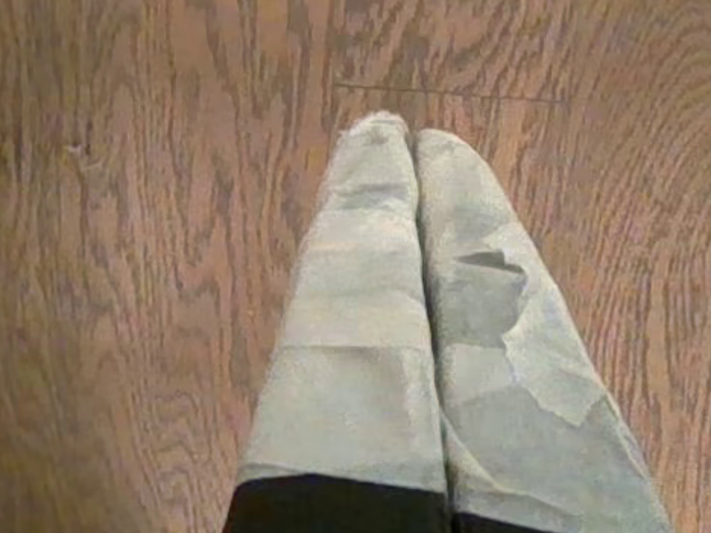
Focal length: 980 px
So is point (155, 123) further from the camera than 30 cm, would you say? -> Yes.
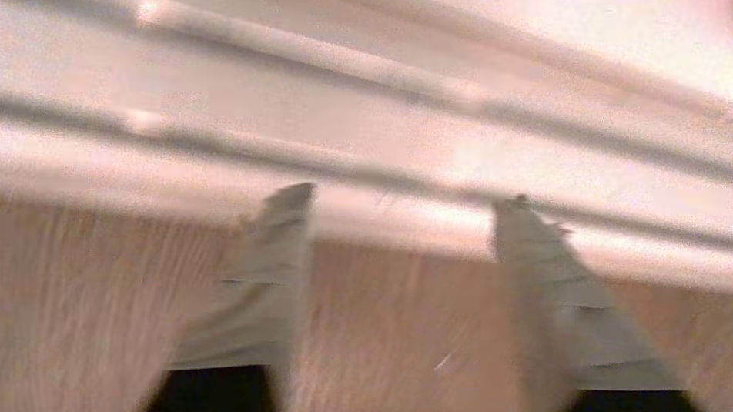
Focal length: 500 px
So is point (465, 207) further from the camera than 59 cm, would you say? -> No.
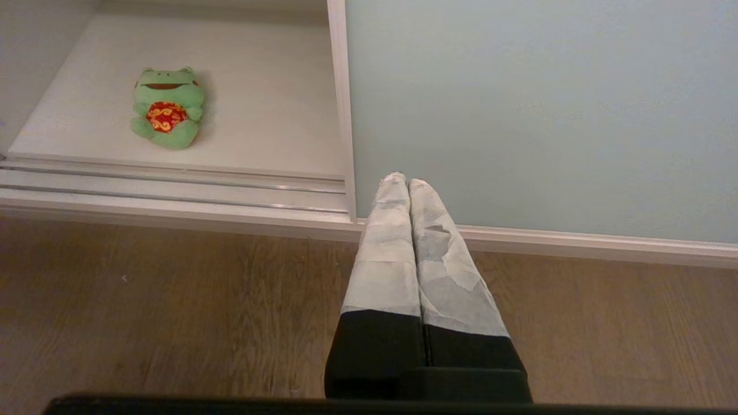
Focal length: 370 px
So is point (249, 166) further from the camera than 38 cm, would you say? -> Yes.
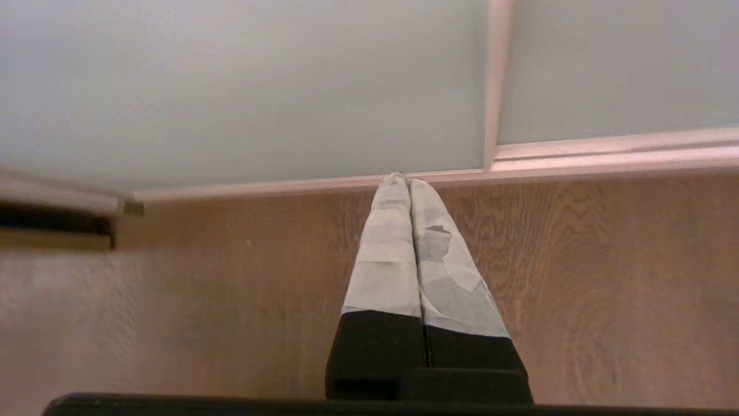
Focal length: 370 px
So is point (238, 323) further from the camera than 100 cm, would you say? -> No.
